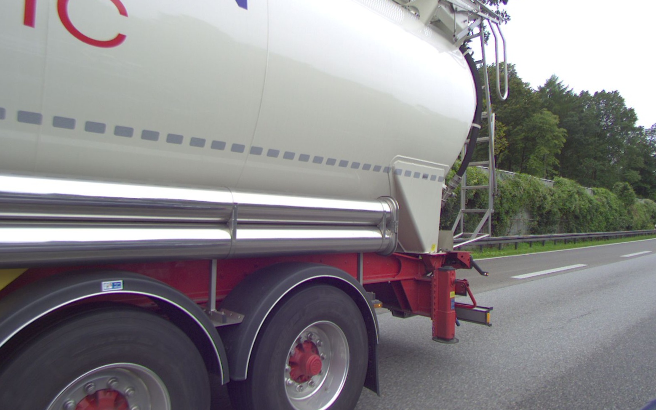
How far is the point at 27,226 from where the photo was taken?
3032 mm

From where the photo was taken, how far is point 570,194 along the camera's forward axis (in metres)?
31.0

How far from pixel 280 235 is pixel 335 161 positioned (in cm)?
75

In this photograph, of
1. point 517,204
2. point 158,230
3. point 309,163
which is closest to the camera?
point 309,163

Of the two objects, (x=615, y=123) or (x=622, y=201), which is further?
(x=615, y=123)

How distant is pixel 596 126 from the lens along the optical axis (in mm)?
70752

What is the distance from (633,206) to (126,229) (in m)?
53.5

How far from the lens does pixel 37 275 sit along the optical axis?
201 cm

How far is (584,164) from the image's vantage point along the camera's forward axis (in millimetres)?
73078

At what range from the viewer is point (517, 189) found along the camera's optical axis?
24774mm

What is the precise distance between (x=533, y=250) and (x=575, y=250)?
296 cm

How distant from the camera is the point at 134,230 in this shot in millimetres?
3864

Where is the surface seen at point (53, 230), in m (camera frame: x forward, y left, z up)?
(3.28, 2.25, -0.20)

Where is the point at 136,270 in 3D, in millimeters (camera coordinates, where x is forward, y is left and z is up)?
(3752, 1776, -580)

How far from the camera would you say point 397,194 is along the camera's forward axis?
3.77m

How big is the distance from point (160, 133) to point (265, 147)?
0.65 metres

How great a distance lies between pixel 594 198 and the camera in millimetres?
35445

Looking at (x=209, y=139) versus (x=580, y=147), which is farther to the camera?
(x=580, y=147)

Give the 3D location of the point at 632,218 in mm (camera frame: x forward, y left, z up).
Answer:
(42322, -29222, -1260)

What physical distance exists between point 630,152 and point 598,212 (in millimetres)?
48493

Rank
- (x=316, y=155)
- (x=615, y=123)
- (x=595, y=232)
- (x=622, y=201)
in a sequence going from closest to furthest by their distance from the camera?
1. (x=316, y=155)
2. (x=595, y=232)
3. (x=622, y=201)
4. (x=615, y=123)

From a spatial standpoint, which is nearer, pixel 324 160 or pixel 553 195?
pixel 324 160

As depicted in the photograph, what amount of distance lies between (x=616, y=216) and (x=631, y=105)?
47918 millimetres
